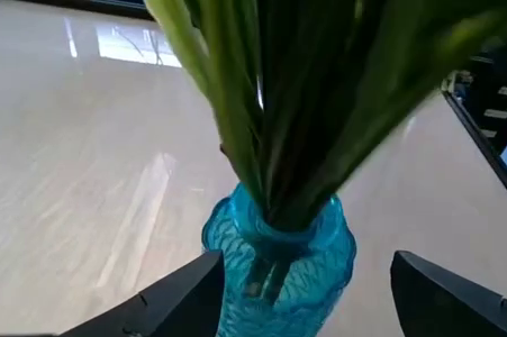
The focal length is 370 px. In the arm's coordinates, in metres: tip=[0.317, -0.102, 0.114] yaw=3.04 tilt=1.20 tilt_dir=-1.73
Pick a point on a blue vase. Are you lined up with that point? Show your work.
Blue vase: at (274, 294)
Going straight down, the gripper lands at: (308, 269)
Offset right in the image ≈ -0.008 m
Offset up in the image ≈ -0.001 m
Image right, in the arm's axes = (cos(yaw), sin(yaw)) = (cos(3.04), sin(3.04)) = (-0.995, 0.101)
Image up, in the arm's axes = (-sin(yaw), cos(yaw)) = (-0.101, -0.995)
Move = offset right × image right + offset up × image up = -0.008 × (-0.995, 0.101) + (-0.001) × (-0.101, -0.995) = (0.008, 0.000) m
Goal = tip + move = (0.317, -0.102) + (0.008, 0.000) = (0.325, -0.102) m
Length of the move = √(0.008² + 0.000²) = 0.008 m
Lined up (within 0.02 m)? 0.008 < 0.02, so yes
